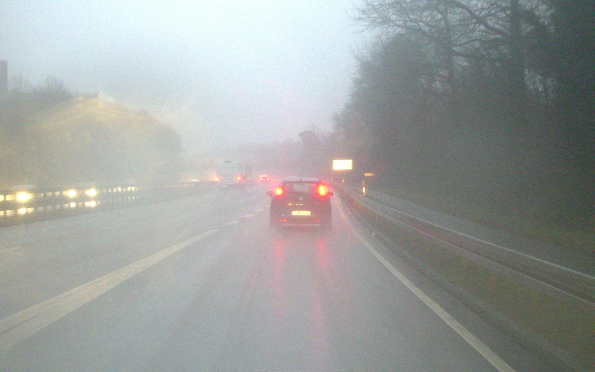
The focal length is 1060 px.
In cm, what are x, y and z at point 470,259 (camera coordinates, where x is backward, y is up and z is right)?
(-1747, -127, 289)

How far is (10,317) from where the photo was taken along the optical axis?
34.9 feet

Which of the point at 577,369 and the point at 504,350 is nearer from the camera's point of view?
the point at 577,369

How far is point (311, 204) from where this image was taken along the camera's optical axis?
2730cm

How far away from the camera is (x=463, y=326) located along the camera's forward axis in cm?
1072

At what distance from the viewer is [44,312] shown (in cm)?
1160

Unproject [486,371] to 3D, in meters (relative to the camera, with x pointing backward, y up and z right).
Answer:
(-8.36, -1.48, 1.50)

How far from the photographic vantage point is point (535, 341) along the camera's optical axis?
9529mm

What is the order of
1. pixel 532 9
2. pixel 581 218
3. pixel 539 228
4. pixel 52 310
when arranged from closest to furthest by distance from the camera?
pixel 52 310 < pixel 539 228 < pixel 581 218 < pixel 532 9

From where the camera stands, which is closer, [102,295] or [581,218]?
[102,295]

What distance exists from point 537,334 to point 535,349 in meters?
0.48

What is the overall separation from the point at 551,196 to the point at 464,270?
18541mm

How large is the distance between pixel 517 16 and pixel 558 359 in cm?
3845

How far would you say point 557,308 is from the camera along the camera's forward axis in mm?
11217

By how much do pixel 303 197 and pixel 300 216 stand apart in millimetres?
522

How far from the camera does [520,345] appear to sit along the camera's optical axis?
9.99m

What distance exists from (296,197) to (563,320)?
57.0 ft

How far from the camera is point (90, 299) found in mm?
12851

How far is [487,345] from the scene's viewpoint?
9619 mm

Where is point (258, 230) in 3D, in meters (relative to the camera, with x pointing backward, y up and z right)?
(-27.30, -1.24, -0.96)

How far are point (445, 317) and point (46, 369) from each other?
15.4 ft

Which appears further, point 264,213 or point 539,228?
point 539,228

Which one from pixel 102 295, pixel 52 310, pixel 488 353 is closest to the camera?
pixel 488 353
